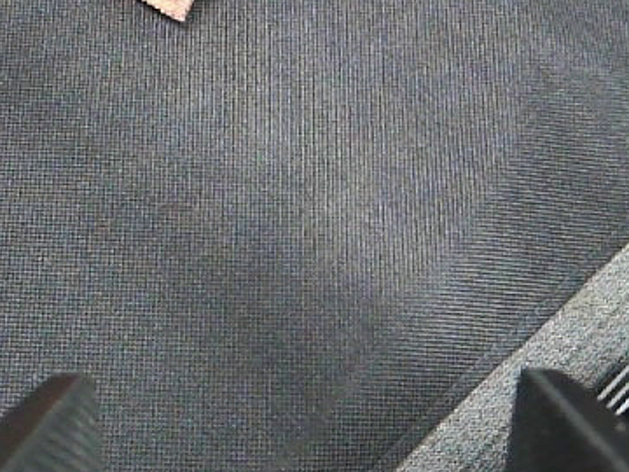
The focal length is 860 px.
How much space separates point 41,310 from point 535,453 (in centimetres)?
25.6

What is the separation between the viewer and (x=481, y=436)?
316mm

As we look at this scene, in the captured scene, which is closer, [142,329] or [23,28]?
[142,329]

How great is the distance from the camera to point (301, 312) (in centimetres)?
32.9

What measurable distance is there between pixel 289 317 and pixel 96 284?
75 mm

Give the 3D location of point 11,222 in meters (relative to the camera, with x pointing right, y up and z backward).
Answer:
(-0.120, 0.005, -0.340)

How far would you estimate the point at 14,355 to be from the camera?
0.33 m

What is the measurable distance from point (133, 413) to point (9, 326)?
0.06 metres

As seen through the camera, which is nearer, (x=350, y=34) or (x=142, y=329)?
(x=142, y=329)

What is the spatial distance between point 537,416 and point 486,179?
0.795 feet

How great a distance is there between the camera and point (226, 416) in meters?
0.32

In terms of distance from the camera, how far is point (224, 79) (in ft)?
1.17

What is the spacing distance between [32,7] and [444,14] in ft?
0.58

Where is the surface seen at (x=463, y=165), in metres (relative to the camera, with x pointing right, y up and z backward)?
(0.060, 0.028, -0.345)

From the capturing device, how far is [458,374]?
12.68 inches

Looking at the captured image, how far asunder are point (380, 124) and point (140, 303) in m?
0.12

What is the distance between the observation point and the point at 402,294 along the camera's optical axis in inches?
13.02

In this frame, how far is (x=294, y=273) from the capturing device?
33.3 cm

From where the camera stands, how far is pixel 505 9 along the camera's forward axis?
0.37 m

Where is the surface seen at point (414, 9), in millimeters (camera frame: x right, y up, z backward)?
(43, 97, -366)

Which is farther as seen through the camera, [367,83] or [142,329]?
[367,83]
